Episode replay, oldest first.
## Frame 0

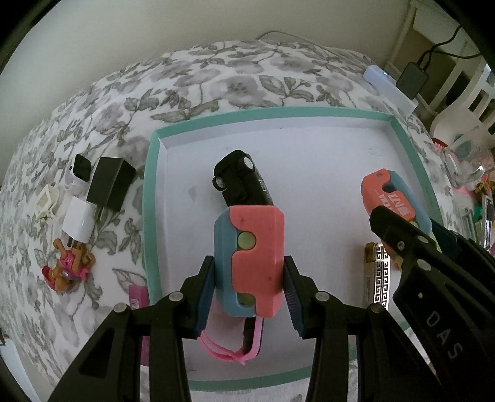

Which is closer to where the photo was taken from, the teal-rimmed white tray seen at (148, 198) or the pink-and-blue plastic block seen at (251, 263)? the pink-and-blue plastic block
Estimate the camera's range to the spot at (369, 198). 0.118 m
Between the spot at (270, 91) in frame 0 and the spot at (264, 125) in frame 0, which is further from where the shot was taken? the spot at (270, 91) in frame 0
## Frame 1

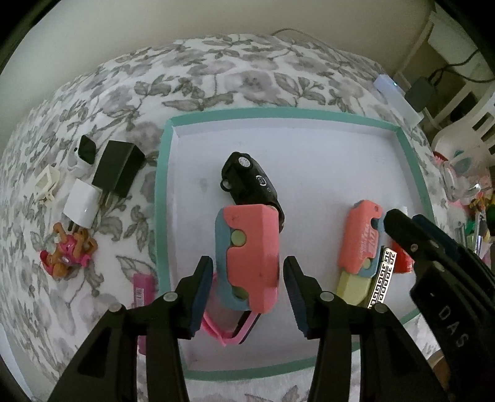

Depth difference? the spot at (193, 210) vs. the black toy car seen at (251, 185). 0.024 m
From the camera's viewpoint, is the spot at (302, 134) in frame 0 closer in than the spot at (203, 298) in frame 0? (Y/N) N
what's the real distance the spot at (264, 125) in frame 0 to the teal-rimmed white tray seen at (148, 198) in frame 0 0.133 m
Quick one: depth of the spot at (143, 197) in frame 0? 0.137 m
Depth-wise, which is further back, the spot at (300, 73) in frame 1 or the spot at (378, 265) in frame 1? the spot at (300, 73) in frame 1
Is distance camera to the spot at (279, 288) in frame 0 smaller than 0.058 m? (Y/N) N
